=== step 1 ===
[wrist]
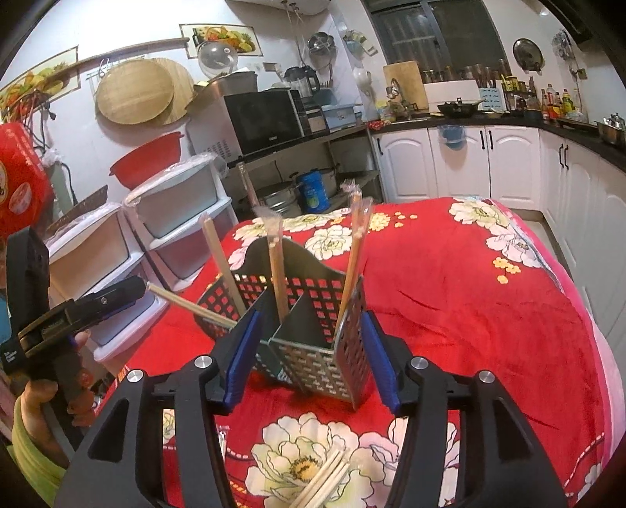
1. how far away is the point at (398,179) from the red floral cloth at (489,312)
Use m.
1.622 m
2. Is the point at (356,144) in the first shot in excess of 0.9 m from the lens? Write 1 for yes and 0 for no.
1
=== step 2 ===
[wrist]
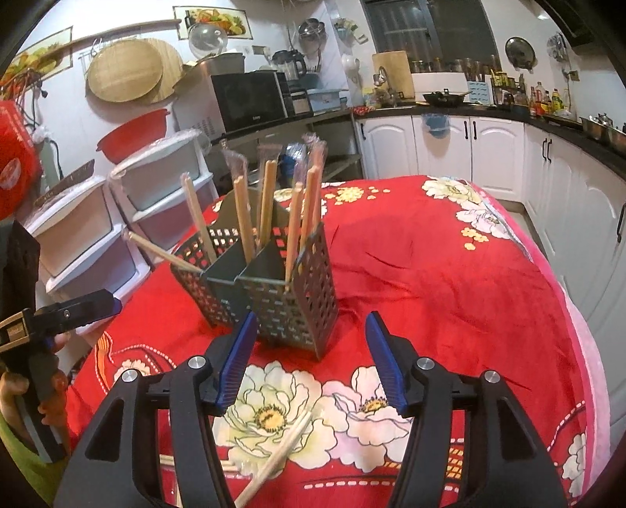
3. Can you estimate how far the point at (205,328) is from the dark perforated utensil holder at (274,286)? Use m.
0.184 m
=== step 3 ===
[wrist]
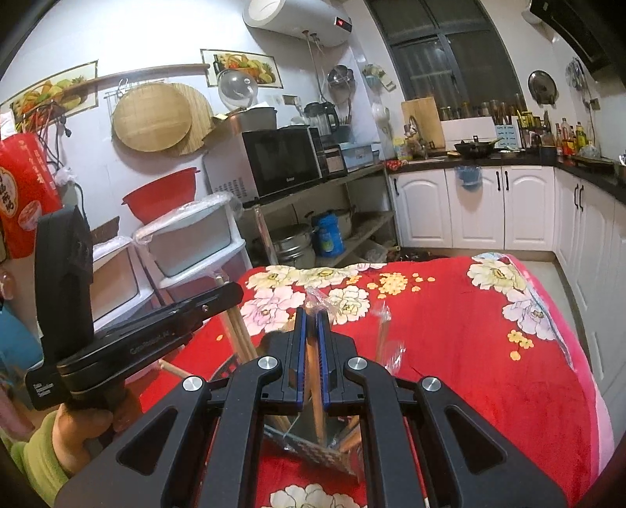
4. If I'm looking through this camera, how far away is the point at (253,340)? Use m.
0.465 m
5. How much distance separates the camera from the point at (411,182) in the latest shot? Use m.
1.533 m
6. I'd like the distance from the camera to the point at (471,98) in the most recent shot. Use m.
1.387 m
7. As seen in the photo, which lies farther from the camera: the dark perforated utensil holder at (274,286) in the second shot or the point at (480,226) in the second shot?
the point at (480,226) in the second shot
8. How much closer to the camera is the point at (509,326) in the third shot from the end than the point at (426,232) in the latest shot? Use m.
1.440 m
